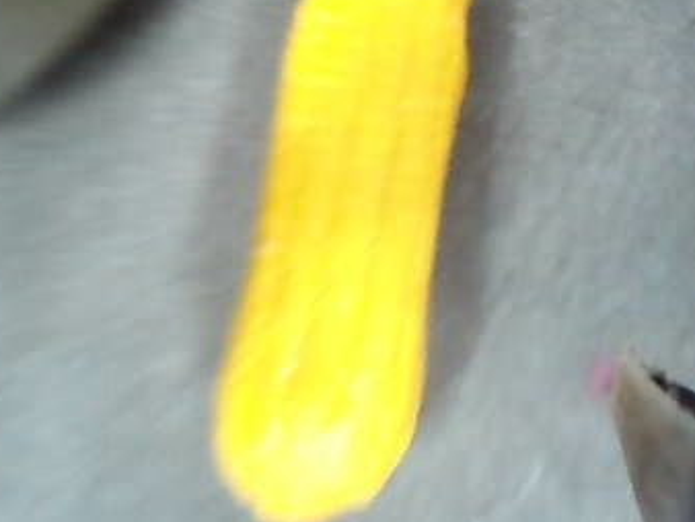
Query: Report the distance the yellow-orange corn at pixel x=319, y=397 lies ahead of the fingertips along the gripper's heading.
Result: Approximately 1.5 inches
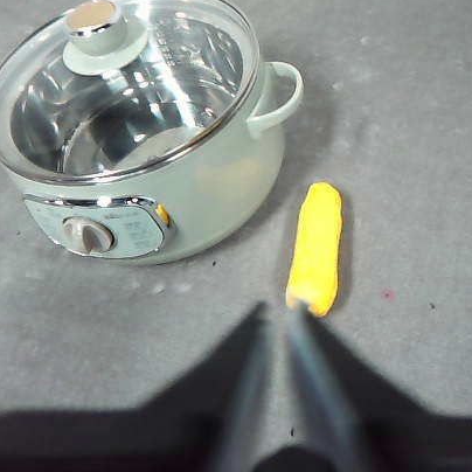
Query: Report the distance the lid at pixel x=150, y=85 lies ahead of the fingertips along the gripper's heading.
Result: Approximately 16.7 inches
